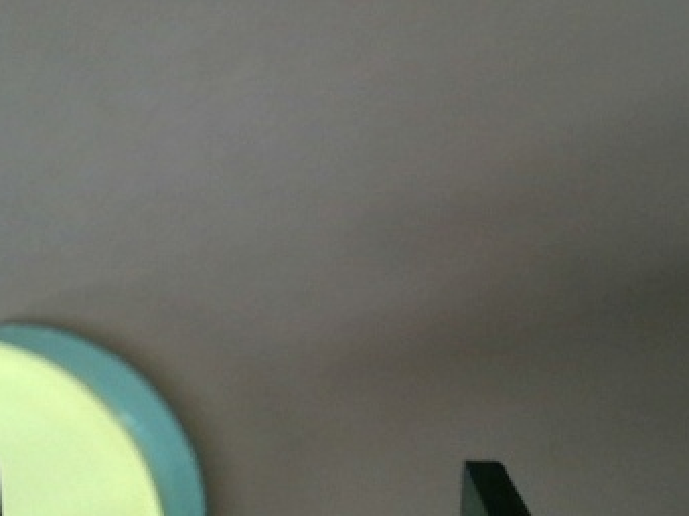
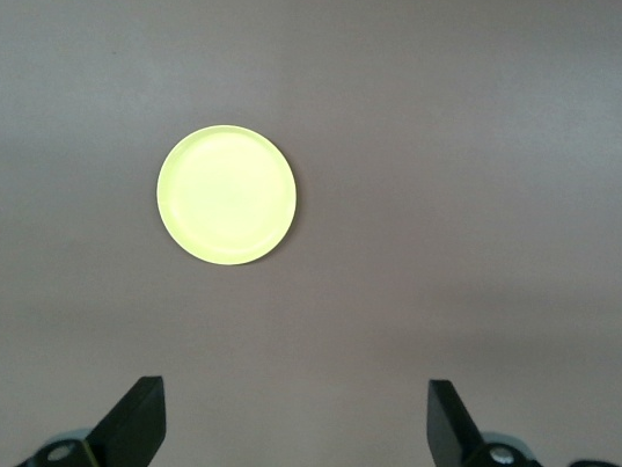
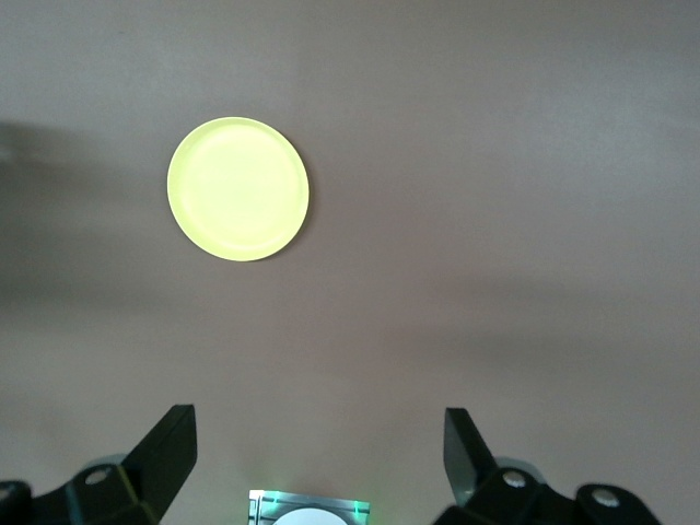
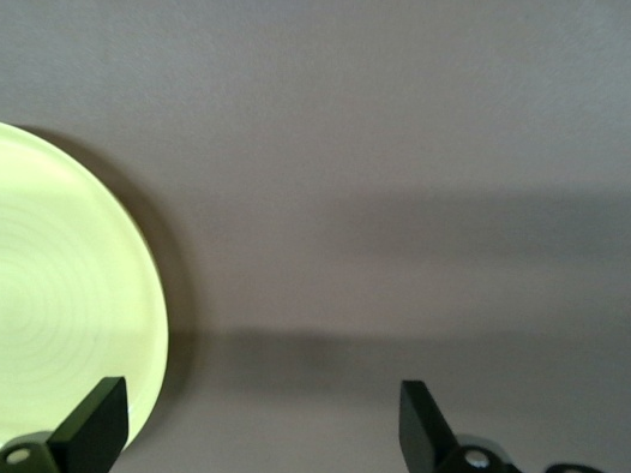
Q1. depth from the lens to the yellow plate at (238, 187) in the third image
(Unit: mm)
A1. Somewhere near 563mm.

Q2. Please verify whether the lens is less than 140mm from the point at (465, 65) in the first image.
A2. nope

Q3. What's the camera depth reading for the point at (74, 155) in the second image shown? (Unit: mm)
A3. Roughly 619mm from the viewpoint.

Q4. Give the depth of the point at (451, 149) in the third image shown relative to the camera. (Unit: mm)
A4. Roughly 547mm.

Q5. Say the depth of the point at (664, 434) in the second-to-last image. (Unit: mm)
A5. The point at (664, 434) in the second-to-last image sits about 639mm away.

